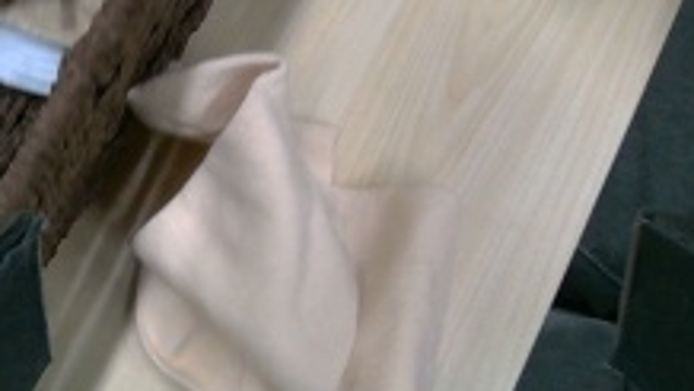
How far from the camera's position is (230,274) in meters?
0.226

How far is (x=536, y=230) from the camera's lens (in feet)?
0.929

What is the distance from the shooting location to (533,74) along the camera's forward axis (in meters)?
0.293

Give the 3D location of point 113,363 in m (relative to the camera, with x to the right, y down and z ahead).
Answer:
(-0.082, 0.059, 0.234)

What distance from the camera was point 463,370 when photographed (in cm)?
26.7

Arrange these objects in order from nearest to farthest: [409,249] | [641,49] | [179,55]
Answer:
[179,55] < [409,249] < [641,49]

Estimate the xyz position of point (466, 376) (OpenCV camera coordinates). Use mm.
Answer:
(44, 69, 267)

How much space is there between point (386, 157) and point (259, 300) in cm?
7.6

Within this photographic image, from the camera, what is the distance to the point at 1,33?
21.9cm

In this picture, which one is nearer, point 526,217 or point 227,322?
point 227,322

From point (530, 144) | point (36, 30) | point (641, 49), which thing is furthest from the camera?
point (641, 49)

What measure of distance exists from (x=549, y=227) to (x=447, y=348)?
0.064 meters

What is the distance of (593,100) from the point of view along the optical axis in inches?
11.78

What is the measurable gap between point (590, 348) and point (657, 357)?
1.039 ft

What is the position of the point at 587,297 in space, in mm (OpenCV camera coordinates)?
(142, 61, 432)

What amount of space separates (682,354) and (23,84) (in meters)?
0.208

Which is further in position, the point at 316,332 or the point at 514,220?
the point at 514,220

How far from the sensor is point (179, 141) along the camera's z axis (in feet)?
0.820

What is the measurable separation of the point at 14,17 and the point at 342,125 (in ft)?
0.403

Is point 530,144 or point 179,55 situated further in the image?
point 530,144

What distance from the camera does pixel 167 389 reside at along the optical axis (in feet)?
0.778

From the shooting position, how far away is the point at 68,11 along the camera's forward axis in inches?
8.74

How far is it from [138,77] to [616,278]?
1.051 feet
